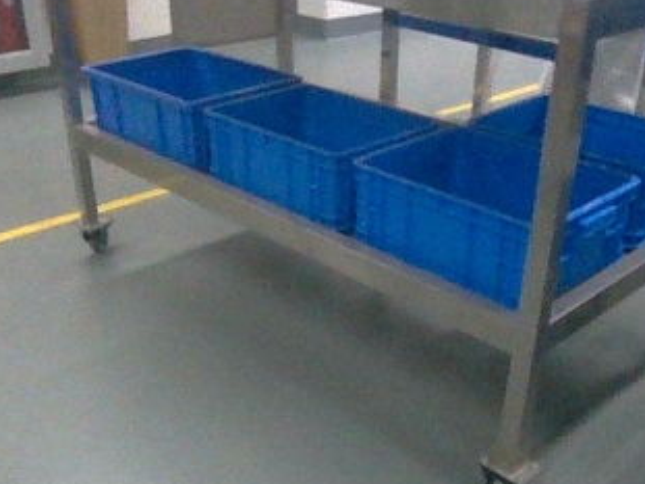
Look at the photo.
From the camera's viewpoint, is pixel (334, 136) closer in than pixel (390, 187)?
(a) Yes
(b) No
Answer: (b) No
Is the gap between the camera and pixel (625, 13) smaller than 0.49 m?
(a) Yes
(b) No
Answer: (b) No
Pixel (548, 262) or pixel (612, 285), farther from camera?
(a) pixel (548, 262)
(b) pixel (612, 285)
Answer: (b) pixel (612, 285)
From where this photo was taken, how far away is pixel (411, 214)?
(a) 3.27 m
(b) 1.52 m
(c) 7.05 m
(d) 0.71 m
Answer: (b) 1.52 m
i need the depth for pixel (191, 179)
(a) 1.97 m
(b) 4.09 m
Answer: (a) 1.97 m
